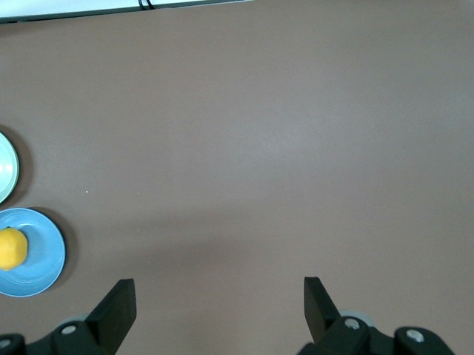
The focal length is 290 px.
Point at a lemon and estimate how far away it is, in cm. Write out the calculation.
Location: (10, 248)
Edge pixels: (14, 228), (14, 268)
Apparent span = 268 − 228 = 40 px
Actual span ≈ 8.4 cm
Depth = focal length × actual span / apparent span = 290 × 8.4 / 40 = 60.9 cm
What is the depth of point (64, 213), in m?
0.645
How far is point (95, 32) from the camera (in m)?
0.626
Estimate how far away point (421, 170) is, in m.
0.632
